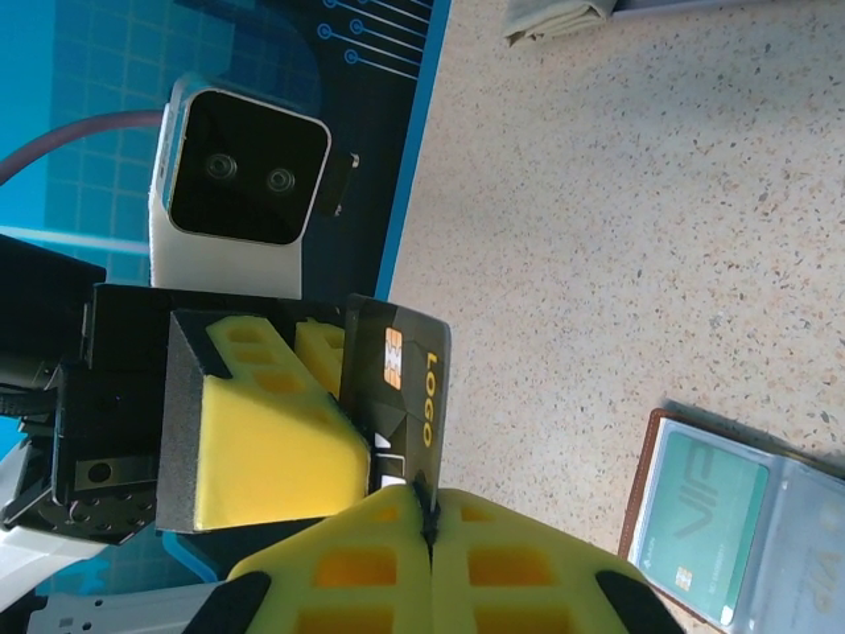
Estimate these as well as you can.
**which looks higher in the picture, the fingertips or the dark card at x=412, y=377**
In the picture, the dark card at x=412, y=377 appears higher than the fingertips.

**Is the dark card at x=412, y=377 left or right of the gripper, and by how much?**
0.4 centimeters to the left, approximately.

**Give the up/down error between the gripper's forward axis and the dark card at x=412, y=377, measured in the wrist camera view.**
2.2 centimeters up in the wrist view.

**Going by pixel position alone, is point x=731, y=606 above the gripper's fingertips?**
No.

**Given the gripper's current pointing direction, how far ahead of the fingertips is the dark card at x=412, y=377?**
Roughly 1.1 centimeters ahead of the tips.

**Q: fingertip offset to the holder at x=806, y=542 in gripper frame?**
17.0 centimeters to the right, 11.9 centimeters down and 9.6 centimeters forward in the gripper frame.

